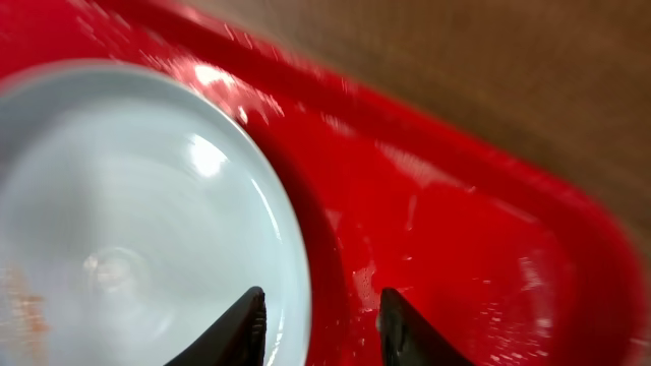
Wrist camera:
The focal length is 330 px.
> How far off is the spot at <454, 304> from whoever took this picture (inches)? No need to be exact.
approx. 5 in
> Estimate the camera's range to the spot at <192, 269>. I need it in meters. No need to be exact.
approx. 0.14 m
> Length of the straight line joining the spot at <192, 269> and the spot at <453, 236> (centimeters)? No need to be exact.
approx. 11 cm
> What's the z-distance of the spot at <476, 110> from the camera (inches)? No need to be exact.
approx. 5 in
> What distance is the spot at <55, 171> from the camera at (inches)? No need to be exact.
approx. 6 in
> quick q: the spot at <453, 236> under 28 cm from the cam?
yep
